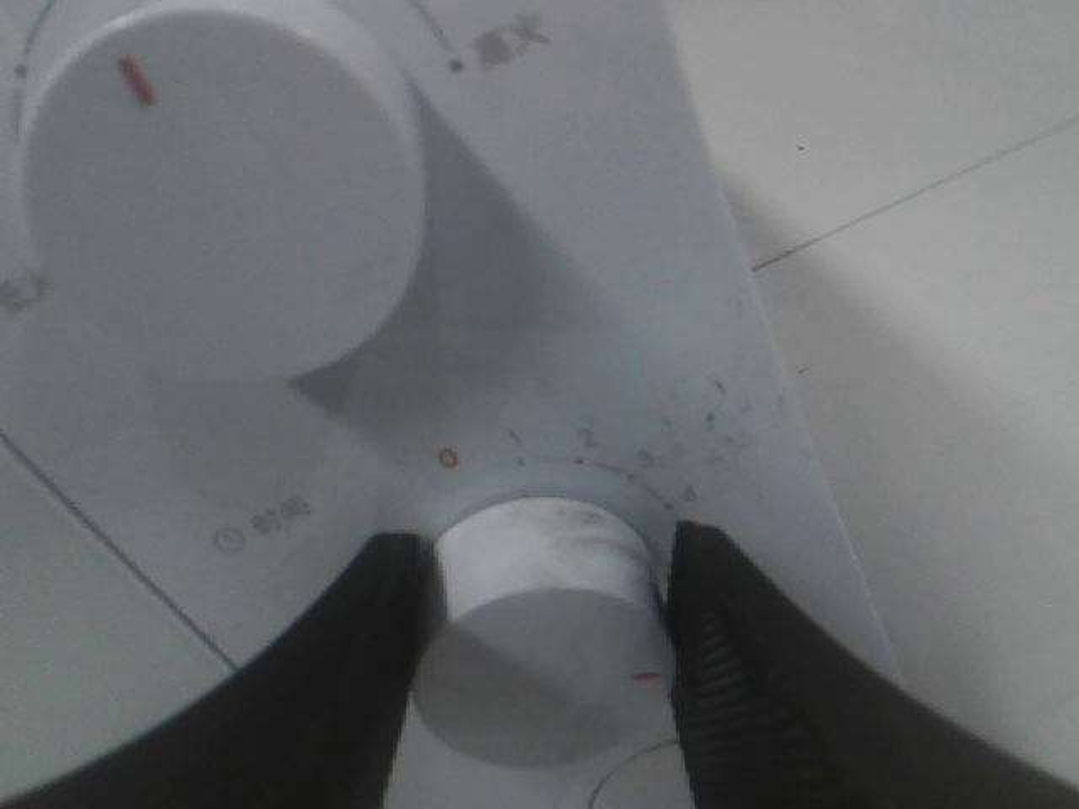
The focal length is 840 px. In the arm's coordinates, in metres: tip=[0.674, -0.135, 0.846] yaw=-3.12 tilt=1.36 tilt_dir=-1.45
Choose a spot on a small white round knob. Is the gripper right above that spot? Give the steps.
Small white round knob: at (540, 632)
Spot straight below the gripper: (540, 590)
Gap right in the picture ≈ 0.002 m
Gap up in the picture ≈ -0.011 m
Picture right, in the arm's axes = (cos(yaw), sin(yaw)) = (cos(-3.12), sin(-3.12)) = (-1.000, -0.022)
Picture up, in the arm's axes = (-sin(yaw), cos(yaw)) = (0.022, -1.000)
Move = gap right × picture right + gap up × picture up = 0.002 × (-1.000, -0.022) + (-0.011) × (0.022, -1.000) = (-0.002, 0.011) m
Goal = tip + move = (0.674, -0.135) + (-0.002, 0.011) = (0.672, -0.124) m
Distance to move = √((-0.002)² + 0.011²) = 0.011 m
Lined up (within 0.02 m)? 0.011 < 0.02, so yes
